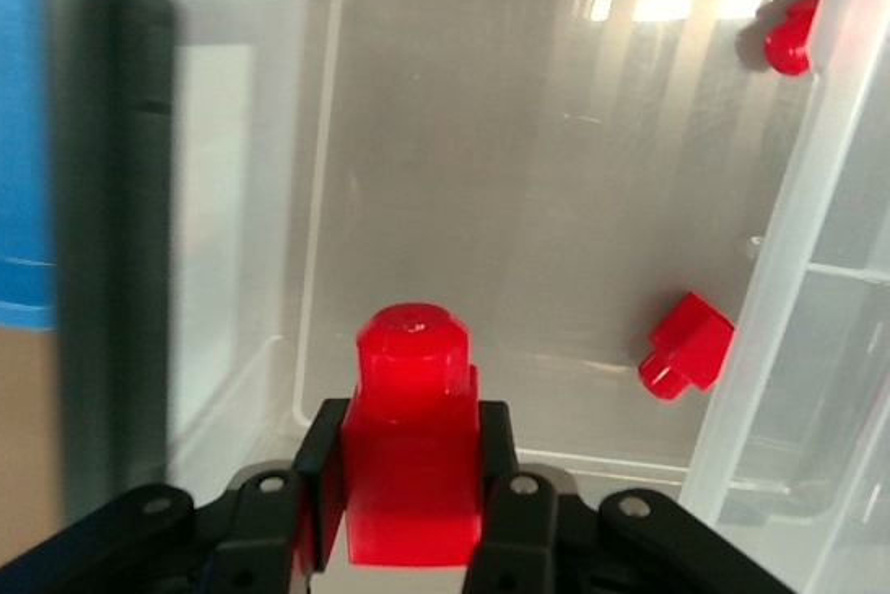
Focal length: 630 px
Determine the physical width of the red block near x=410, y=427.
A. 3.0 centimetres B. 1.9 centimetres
A
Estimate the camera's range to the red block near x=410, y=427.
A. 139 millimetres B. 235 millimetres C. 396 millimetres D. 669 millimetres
A
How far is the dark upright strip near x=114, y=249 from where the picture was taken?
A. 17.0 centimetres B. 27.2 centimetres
A
